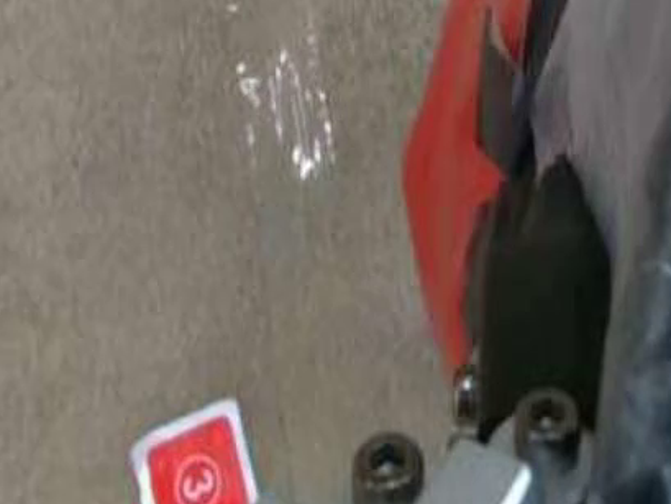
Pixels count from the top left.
From where this photo was taken, how far away is the spot at pixel x=343, y=284? 0.422m.
Tell me the distance between the spot at pixel x=92, y=12 and the spot at pixel x=255, y=7. 0.076m.
how far away is the spot at pixel x=437, y=375 from the spot at pixel x=337, y=462 0.061m.
I'm wondering how far the spot at pixel x=292, y=284 is from the spot at pixel x=205, y=87. 0.085m.
What's the camera depth reading for the spot at pixel x=437, y=375? 0.425m.
